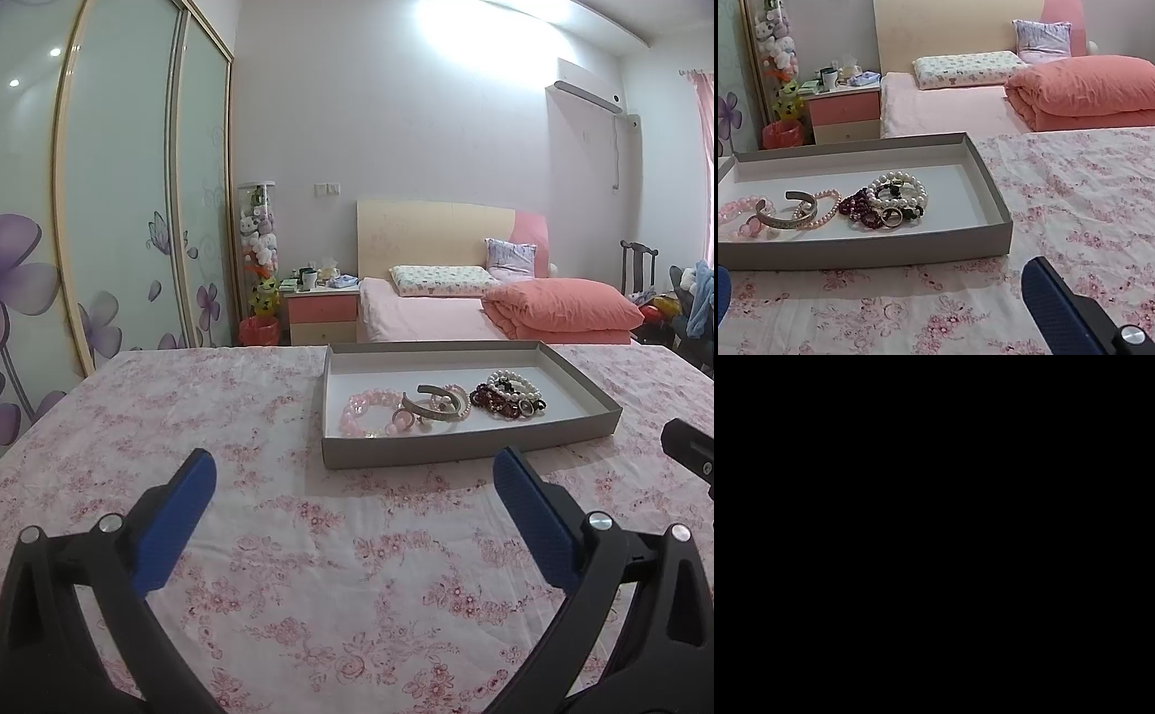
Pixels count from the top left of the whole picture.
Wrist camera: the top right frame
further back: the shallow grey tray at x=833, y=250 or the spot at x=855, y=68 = spot at x=855, y=68
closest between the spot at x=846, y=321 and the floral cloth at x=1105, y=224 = spot at x=846, y=321
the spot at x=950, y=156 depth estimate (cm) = 45.9
